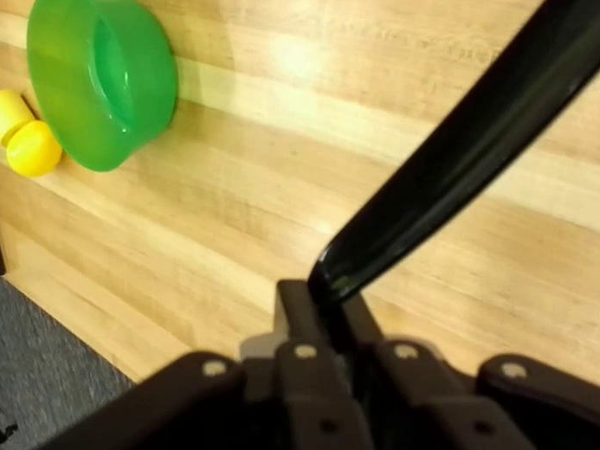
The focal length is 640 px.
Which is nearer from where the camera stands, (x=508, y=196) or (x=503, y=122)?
(x=503, y=122)

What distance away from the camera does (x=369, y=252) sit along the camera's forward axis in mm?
138

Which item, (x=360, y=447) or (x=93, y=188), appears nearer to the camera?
(x=360, y=447)

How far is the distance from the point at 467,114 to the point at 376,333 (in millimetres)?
51

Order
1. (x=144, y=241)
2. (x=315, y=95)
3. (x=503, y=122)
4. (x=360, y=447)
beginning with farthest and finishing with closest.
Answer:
1. (x=144, y=241)
2. (x=315, y=95)
3. (x=503, y=122)
4. (x=360, y=447)

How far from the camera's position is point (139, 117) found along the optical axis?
390 mm

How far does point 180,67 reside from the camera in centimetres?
40.4

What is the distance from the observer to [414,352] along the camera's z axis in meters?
0.13

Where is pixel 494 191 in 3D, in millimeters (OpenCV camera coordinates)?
(86, -15, 302)

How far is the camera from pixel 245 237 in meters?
0.42

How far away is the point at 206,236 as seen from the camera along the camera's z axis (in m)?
0.45

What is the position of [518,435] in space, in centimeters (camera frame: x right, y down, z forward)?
(3.2, 3.1, 9.8)

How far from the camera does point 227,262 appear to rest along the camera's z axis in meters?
0.44

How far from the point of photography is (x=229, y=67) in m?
0.38

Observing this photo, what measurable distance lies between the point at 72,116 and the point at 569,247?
330 millimetres

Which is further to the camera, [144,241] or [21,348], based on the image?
[21,348]

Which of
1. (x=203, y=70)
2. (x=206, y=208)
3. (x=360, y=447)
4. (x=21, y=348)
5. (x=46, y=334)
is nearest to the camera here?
(x=360, y=447)

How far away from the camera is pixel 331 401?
0.336 ft

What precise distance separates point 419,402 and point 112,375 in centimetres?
303.2

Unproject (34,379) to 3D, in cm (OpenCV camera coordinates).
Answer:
(-163.3, 95.3, 369.6)

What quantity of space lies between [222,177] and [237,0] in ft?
0.36

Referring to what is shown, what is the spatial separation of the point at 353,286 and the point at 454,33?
0.18m

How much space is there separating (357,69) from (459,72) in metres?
0.05
